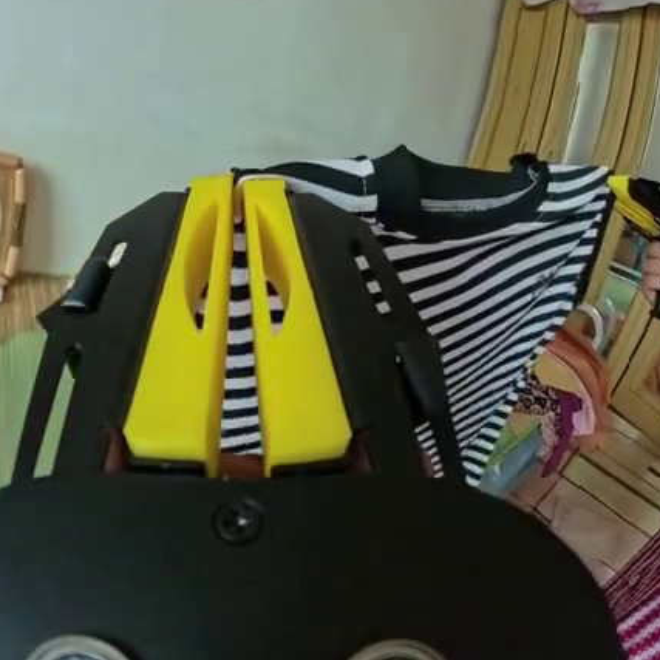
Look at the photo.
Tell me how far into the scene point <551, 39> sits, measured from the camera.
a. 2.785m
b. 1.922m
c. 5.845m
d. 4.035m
b. 1.922m

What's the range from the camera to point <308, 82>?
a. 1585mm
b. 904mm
a. 1585mm

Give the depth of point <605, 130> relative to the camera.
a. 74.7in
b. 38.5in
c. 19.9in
a. 74.7in

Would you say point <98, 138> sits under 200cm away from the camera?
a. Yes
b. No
a. Yes

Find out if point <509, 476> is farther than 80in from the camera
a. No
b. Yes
a. No

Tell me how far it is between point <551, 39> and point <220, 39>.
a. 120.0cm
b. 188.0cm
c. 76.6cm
b. 188.0cm

